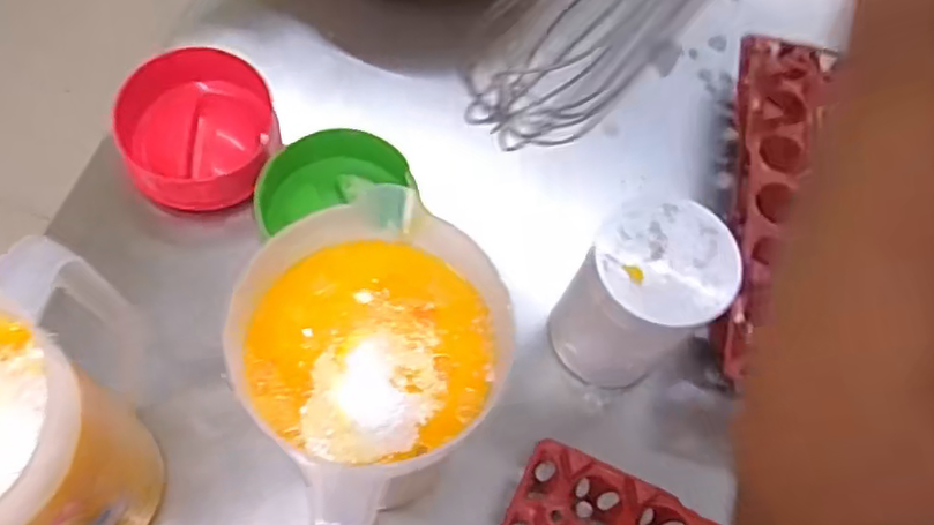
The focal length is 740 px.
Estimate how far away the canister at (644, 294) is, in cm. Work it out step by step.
Endpoints: (560, 365), (721, 220)
Actual size ≈ 15.1 cm
Size in pixels = sqrt((721 - 560)^2 + (365 - 220)^2) = 217 px
Distance from the camera = focal length * actual size / size in pixels = 740 * 15.1 / 217 = 51.5 cm
